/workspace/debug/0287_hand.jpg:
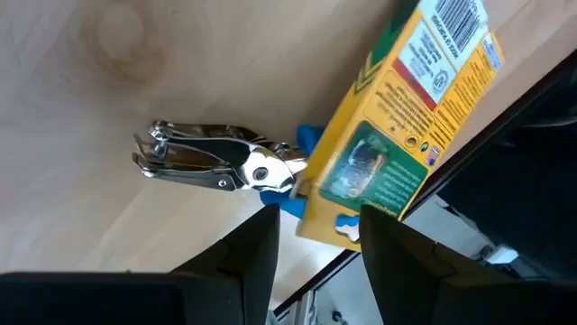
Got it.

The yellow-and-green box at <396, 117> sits 0.13 m from the camera.
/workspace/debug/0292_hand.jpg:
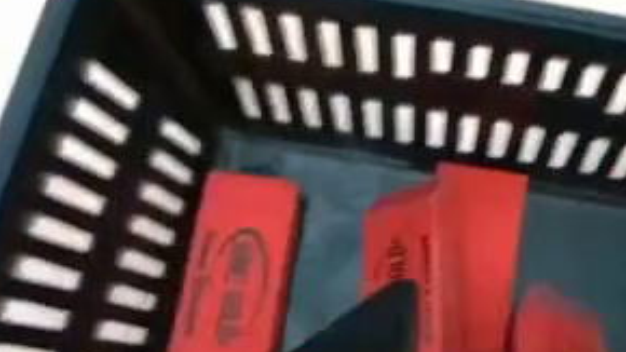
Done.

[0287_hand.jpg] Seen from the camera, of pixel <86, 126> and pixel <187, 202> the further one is pixel <187, 202>.
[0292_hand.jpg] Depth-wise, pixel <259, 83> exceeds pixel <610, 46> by 0.04 m.
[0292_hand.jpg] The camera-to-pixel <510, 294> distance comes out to 0.14 m.
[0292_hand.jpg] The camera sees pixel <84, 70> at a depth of 0.13 m.
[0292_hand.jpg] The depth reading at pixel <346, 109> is 0.15 m.
